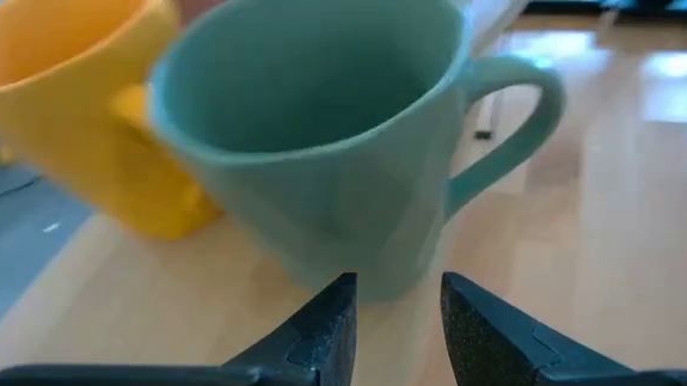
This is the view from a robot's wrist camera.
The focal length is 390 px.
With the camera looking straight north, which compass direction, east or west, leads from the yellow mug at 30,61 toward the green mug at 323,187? east
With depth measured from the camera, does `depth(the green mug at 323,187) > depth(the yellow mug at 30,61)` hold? no
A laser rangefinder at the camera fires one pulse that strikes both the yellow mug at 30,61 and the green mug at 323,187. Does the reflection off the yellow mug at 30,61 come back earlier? no
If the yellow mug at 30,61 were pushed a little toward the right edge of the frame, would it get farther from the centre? no
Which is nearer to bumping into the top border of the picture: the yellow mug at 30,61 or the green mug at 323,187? the yellow mug
